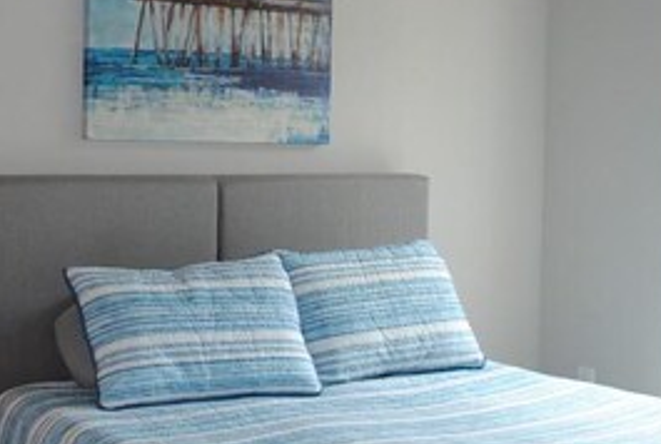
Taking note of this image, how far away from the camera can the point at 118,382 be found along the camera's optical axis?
3012 millimetres

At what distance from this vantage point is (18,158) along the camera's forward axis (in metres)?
3.49

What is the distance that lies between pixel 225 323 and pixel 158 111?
2.65ft

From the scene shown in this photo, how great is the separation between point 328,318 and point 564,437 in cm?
81

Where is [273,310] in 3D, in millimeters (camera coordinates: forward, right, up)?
(3342, -153, -234)

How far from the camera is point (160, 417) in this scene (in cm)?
294

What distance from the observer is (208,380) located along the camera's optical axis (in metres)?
3.13

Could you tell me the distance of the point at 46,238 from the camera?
133 inches

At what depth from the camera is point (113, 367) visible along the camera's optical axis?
9.94 ft

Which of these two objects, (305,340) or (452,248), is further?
(452,248)

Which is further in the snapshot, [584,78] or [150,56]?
[584,78]

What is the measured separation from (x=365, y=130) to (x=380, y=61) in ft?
0.81

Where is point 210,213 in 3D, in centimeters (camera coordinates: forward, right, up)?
(372, -35, 3)

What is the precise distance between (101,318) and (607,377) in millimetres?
2258

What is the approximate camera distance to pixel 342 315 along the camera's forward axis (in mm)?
3527

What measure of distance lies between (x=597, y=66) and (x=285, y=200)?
1428mm

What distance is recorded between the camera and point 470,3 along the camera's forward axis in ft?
15.1

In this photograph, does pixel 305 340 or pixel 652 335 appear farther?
pixel 652 335

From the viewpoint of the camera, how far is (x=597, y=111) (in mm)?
4683

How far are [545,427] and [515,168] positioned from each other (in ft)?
6.21

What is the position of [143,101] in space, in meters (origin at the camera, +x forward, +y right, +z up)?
(3.70, -0.55, 0.36)
